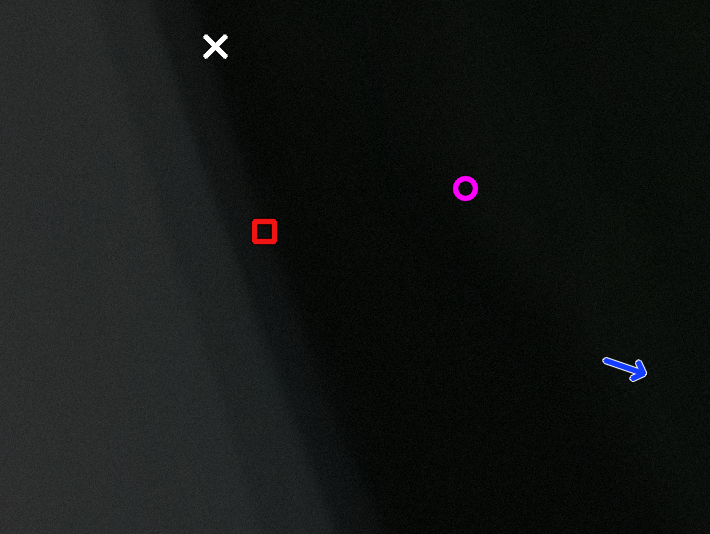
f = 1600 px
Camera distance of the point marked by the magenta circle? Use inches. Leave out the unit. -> 8.0
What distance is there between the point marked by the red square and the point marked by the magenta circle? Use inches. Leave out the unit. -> 1.1
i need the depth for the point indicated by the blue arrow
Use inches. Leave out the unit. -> 8.3
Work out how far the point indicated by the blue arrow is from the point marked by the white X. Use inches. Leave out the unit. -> 2.8
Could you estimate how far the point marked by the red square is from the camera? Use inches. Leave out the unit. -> 7.5
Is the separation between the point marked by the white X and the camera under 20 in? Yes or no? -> Yes
